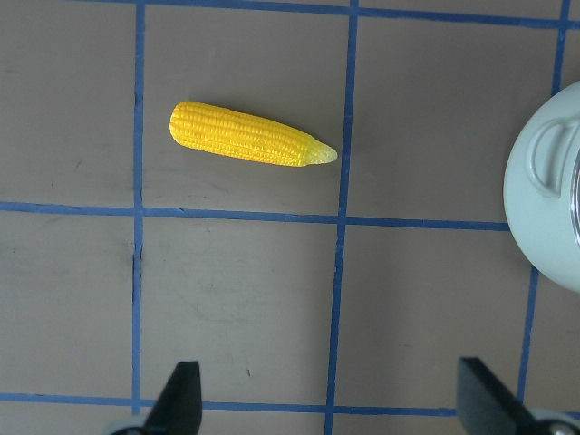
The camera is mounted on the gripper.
- What size is the corn along its longest edge in cm? Number only.
= 18.2
- Give your best guess for how wide the corn is. [cm] Number only.
= 4.7
